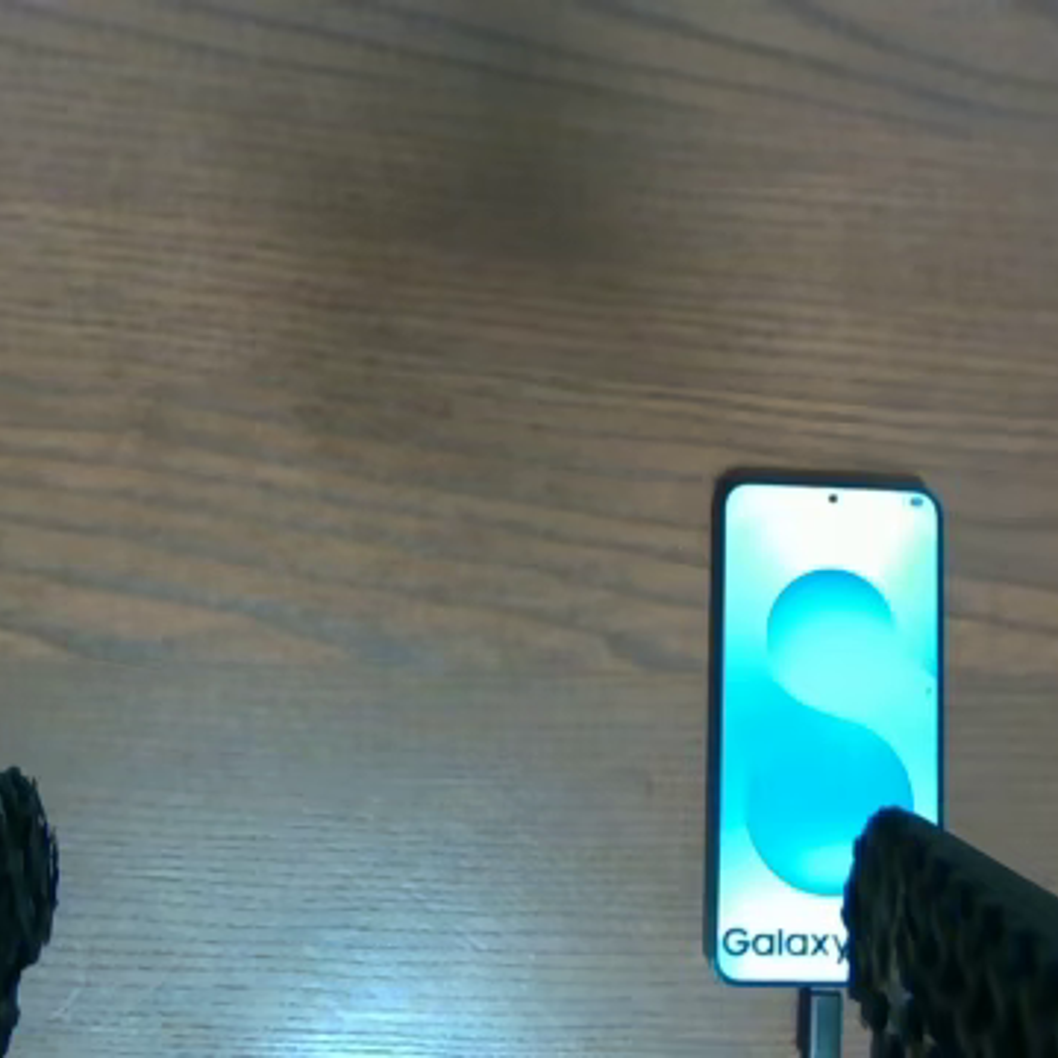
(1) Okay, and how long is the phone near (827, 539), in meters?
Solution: around 0.160 meters
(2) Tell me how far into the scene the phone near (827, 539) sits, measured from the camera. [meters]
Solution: around 0.306 meters
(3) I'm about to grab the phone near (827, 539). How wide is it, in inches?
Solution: around 3.0 inches
